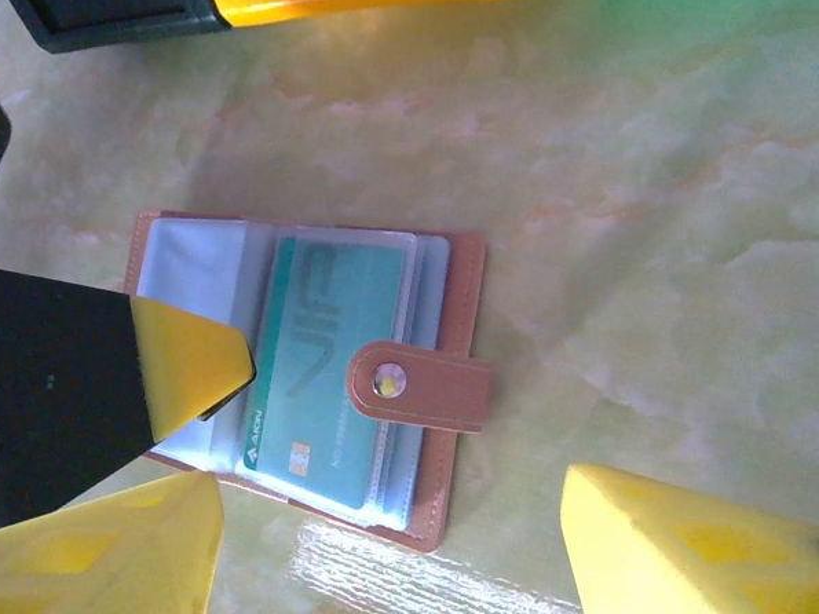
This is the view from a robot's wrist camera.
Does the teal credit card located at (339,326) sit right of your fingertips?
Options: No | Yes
No
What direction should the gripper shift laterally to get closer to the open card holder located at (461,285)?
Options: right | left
right
